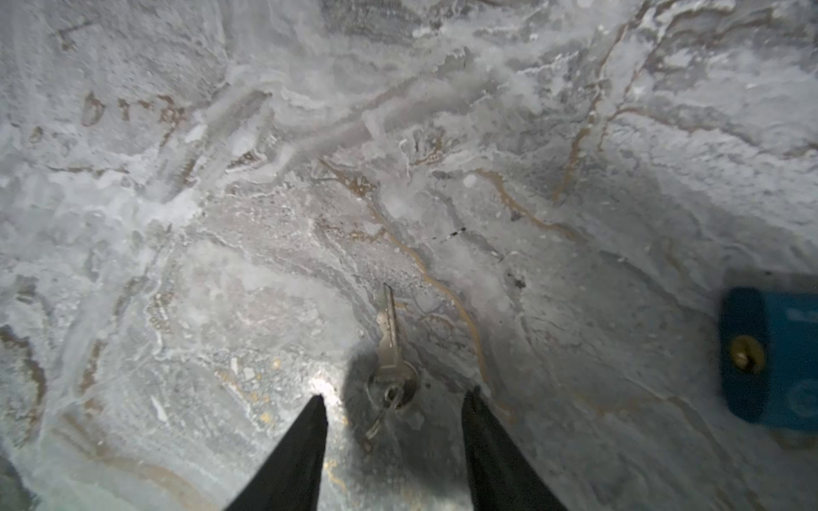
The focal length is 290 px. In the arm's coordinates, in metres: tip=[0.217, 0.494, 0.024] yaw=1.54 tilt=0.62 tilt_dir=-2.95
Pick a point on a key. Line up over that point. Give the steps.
Key: at (389, 349)
Spot straight below the gripper: (397, 397)
Offset right in the picture ≈ -0.002 m
Offset up in the picture ≈ 0.016 m
Picture right, in the arm's axes = (cos(yaw), sin(yaw)) = (cos(1.54), sin(1.54)) = (0.031, 1.000)
Picture up, in the arm's axes = (-sin(yaw), cos(yaw)) = (-1.000, 0.031)
Move = offset right × picture right + offset up × picture up = -0.002 × (0.031, 1.000) + 0.016 × (-1.000, 0.031) = (-0.016, -0.002) m
Goal = tip + move = (0.217, 0.494) + (-0.016, -0.002) = (0.201, 0.492) m
Length of the move = √((-0.016)² + (-0.002)²) = 0.016 m
Lined up to begin with (within 0.02 m)? 0.016 < 0.02, so yes
